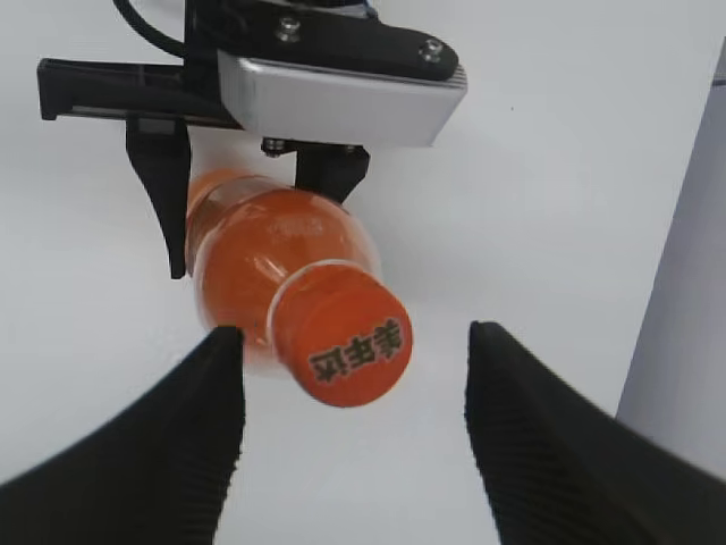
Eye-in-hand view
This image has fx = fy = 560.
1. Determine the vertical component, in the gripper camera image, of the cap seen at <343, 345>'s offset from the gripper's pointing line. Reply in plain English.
Estimate: 0.5 centimeters up.
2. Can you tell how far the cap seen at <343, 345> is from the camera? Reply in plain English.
The depth is 12.0 centimeters.
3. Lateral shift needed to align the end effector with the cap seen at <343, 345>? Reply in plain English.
0.4 centimeters left.
